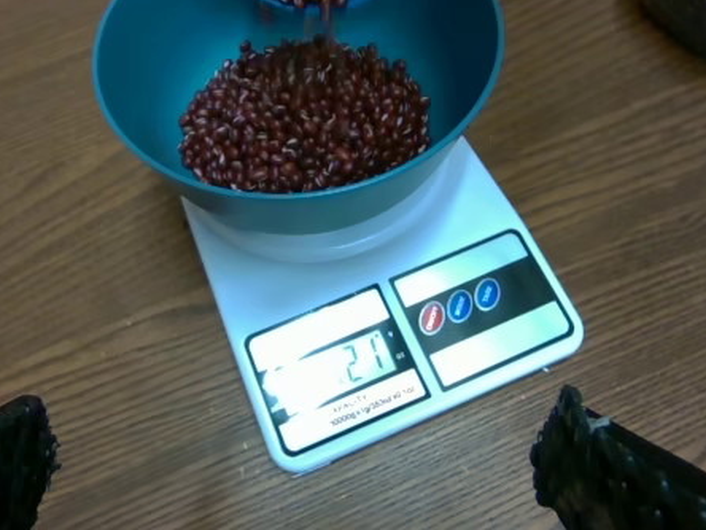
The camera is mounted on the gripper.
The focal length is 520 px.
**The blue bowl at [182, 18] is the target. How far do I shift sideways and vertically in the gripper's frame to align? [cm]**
Move the gripper 6 cm left and 6 cm up.

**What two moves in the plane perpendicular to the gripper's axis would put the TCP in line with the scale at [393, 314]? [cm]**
The alignment correction needed for the scale at [393, 314] in the gripper's frame is 4 cm right and 6 cm down.

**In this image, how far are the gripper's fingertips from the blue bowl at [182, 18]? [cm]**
The blue bowl at [182, 18] is 23 cm away.

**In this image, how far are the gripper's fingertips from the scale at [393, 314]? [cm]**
The scale at [393, 314] is 15 cm away.

